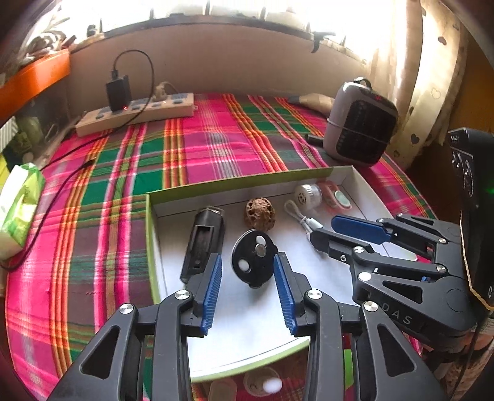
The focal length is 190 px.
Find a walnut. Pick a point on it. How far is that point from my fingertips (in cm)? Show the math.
Where the fingertips would meet: at (246, 259), depth ≈ 13.1 cm
Walnut: at (260, 213), depth ≈ 16.1 cm
Ahead = object depth − fingertip depth = 16.1 − 13.1 = 3.0 cm
Right of the fingertips ≈ 1.2 cm
Down from the fingertips ≈ -3.2 cm
Distance = √(ahead² + right² + down²) = √(3.0² + 1.2² + (-3.2)²) = 4.5 cm
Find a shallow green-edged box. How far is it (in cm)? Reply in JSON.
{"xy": [216, 185], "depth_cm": 16.9}
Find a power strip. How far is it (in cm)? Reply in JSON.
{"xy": [135, 110], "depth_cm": 27.3}
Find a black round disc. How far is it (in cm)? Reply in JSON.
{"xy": [255, 259], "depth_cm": 13.8}
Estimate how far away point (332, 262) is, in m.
0.168
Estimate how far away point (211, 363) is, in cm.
10.2
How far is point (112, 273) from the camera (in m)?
0.131
